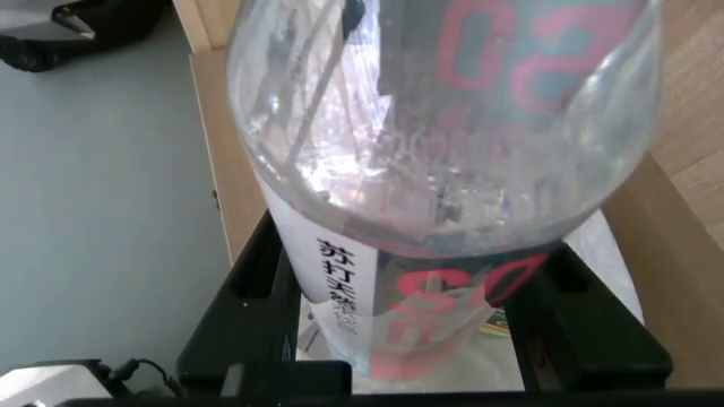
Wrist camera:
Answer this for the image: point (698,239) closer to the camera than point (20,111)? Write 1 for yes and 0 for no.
1
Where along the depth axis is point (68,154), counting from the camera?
42.7in.
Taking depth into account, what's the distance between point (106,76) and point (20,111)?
10.2in.
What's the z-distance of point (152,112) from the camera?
46.3in.
